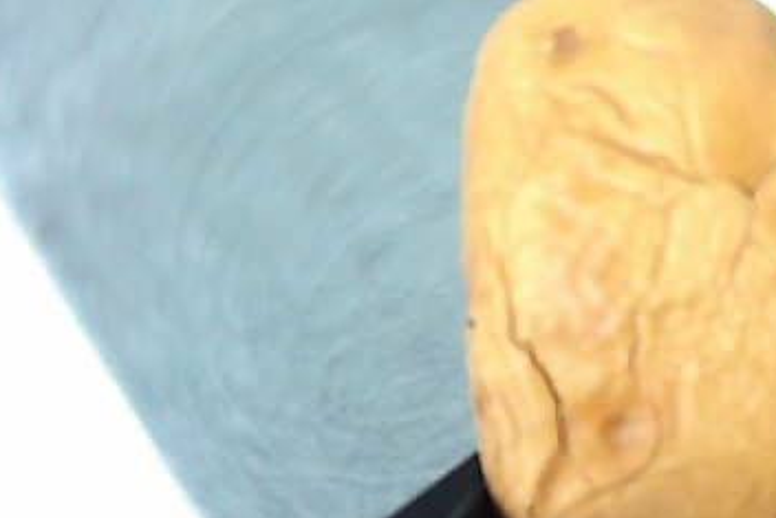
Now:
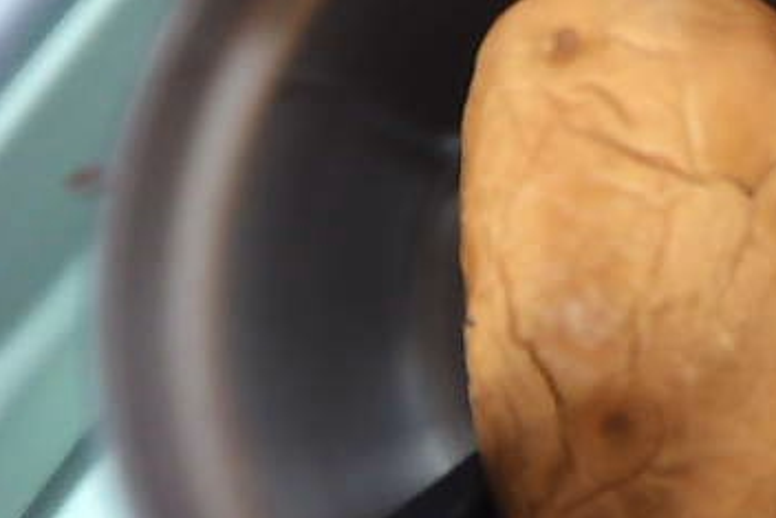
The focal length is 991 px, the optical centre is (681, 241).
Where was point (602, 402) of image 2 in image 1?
moved
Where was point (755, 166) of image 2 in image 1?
moved
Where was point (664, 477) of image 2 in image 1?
moved
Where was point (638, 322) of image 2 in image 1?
moved
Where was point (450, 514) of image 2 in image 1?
on the gripper
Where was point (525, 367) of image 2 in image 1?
moved
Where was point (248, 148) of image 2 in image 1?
out of view
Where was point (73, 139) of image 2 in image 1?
out of view
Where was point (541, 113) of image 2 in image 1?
moved
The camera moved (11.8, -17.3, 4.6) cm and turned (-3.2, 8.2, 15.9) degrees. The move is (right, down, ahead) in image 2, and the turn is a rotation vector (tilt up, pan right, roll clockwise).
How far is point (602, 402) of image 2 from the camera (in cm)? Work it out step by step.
Same point in image 1: it moved, so can't triangulate
Estimated depth ≈ 9.9 cm
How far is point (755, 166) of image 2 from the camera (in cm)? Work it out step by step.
Same point in image 1: it moved, so can't triangulate
Estimated depth ≈ 10.3 cm
